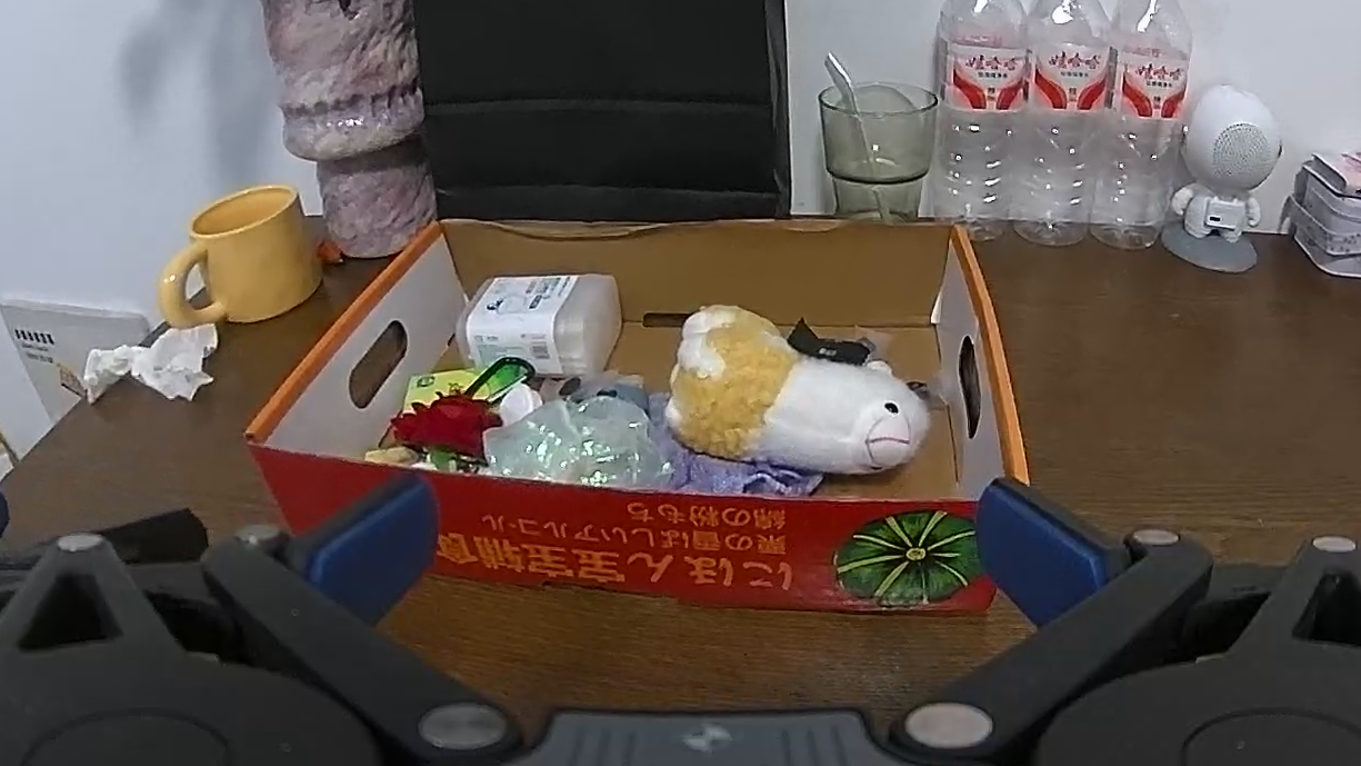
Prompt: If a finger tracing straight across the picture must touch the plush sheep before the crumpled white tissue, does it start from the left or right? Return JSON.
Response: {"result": "right"}

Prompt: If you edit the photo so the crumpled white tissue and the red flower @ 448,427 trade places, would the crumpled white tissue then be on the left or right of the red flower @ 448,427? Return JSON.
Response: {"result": "right"}

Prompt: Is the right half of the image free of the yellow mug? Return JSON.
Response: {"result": "yes"}

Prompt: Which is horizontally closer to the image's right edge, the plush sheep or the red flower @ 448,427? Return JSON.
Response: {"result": "the plush sheep"}

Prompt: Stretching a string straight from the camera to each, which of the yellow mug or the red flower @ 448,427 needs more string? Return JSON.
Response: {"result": "the yellow mug"}

